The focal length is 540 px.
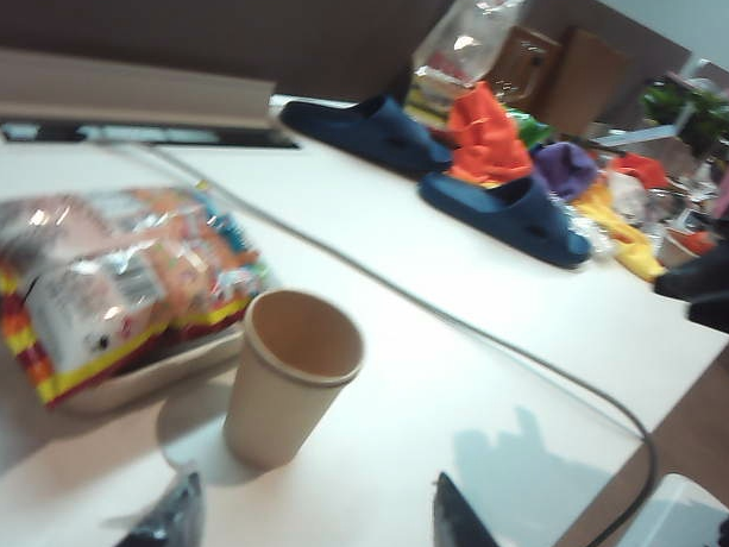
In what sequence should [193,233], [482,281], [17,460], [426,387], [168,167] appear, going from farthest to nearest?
[482,281]
[168,167]
[426,387]
[193,233]
[17,460]

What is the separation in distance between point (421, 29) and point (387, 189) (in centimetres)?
36.8

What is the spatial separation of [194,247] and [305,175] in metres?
0.388

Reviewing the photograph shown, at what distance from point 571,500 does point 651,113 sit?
1325 mm

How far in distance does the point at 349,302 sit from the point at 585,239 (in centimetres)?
49.9

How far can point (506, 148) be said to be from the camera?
944mm

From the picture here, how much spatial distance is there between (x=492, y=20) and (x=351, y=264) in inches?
25.21

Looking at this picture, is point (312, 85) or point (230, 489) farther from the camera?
point (312, 85)

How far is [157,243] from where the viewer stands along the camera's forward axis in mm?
331

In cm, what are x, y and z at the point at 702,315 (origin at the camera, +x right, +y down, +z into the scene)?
(18.7, 2.3, 29.9)

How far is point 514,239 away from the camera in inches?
31.23

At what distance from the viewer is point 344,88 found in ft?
3.091

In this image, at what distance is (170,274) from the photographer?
1.065ft

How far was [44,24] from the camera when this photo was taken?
23.37 inches

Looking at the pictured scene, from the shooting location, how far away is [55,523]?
0.905 feet

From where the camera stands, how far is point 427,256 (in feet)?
2.196

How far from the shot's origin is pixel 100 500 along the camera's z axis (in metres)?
0.294

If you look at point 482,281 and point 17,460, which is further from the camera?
point 482,281

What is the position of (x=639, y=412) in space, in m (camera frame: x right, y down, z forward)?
(0.289, 0.146, 0.568)

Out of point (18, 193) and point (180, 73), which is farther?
point (180, 73)

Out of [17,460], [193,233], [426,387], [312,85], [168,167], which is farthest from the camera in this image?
[312,85]

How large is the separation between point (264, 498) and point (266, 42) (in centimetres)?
66.2

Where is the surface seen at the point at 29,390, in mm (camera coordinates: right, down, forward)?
(-203, 71, 330)
